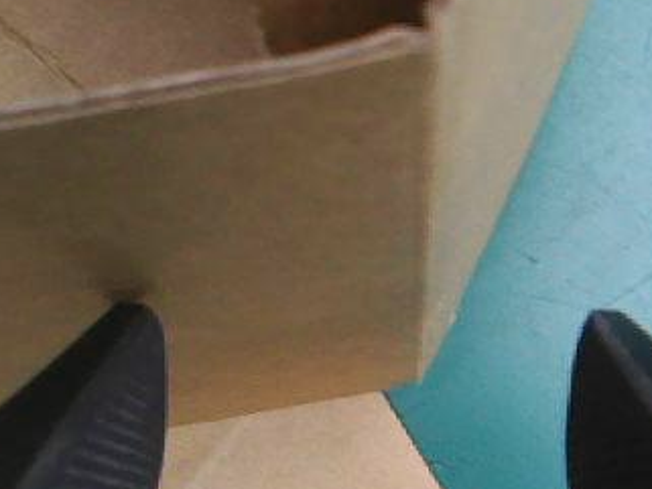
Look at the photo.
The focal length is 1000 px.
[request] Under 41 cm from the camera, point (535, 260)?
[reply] yes
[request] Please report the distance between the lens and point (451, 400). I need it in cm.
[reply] 25.5 cm
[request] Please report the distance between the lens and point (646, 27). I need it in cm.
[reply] 26.2 cm
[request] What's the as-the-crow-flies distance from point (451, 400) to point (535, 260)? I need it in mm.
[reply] 41 mm
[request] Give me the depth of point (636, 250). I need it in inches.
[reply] 10.0 in
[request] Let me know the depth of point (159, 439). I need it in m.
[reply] 0.124 m
